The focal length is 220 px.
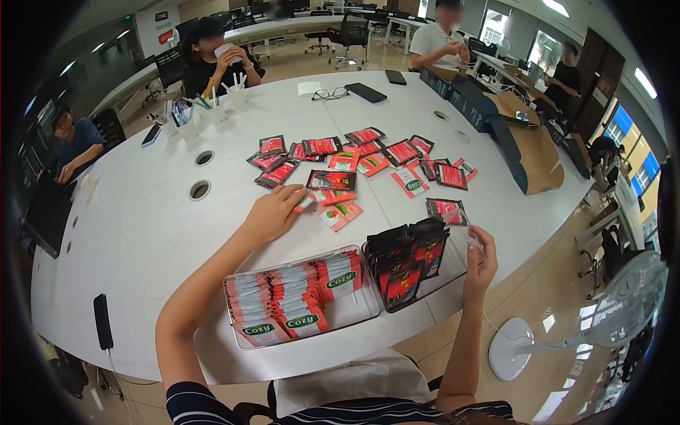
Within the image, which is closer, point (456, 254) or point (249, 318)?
point (249, 318)

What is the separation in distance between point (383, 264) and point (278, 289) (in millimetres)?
148

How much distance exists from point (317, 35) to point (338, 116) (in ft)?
12.799

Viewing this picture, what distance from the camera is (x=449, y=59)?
111.5cm

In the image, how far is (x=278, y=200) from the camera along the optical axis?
369 mm

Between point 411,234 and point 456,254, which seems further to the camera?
point 456,254

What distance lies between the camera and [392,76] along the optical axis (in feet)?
2.797

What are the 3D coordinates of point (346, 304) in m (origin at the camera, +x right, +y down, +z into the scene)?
(0.003, 0.152, 0.334)

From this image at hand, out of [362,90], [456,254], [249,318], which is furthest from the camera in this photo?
[362,90]

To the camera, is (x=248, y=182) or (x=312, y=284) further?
(x=248, y=182)

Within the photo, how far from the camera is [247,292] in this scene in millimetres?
262

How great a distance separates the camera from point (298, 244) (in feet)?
1.267

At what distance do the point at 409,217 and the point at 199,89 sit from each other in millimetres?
1244

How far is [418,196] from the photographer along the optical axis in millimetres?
463

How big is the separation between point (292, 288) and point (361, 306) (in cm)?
12.5

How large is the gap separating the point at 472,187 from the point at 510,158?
0.769 feet

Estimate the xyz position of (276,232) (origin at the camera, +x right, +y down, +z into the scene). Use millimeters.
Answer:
(-119, 38, 370)

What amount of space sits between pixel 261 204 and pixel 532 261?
1.726m

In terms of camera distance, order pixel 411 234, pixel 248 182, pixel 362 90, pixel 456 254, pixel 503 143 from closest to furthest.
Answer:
1. pixel 411 234
2. pixel 456 254
3. pixel 248 182
4. pixel 503 143
5. pixel 362 90

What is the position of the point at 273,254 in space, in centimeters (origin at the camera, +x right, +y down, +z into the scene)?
(-12.6, 7.6, 36.8)

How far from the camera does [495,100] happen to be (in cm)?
72.9

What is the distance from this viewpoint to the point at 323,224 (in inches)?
16.22

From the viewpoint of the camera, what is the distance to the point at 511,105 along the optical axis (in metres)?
0.693
